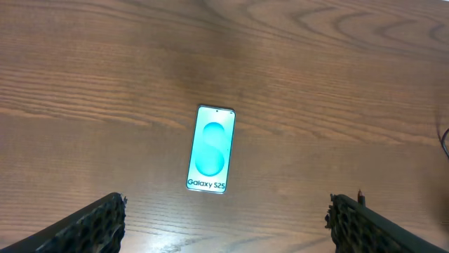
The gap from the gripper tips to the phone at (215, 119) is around 0.316 meters.
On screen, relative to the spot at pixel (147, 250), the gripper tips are higher.
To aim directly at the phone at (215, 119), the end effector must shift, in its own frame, down.
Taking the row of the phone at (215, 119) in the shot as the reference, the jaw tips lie below it.
